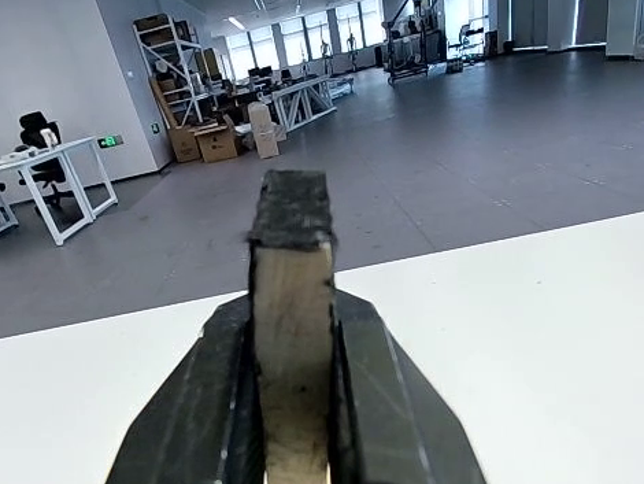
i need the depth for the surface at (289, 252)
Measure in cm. 6.3 cm
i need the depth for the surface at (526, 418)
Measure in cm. 22.4 cm
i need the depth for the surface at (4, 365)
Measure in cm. 37.1 cm
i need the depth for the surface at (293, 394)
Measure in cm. 7.0 cm
